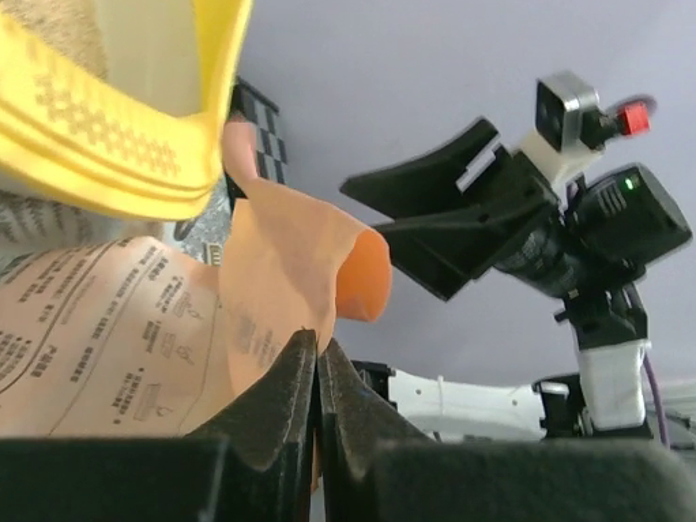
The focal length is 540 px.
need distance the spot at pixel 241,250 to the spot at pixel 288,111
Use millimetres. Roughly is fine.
around 632 mm
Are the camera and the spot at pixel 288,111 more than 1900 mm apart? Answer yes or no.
no
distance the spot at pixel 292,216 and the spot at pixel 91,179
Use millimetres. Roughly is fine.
around 134 mm
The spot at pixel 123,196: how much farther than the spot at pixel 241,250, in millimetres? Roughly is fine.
around 80 mm
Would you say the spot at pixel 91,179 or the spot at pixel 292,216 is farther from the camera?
the spot at pixel 91,179
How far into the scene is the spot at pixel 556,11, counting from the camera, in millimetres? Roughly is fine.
around 710 mm
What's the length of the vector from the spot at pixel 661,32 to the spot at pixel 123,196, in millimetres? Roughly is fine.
around 716 mm
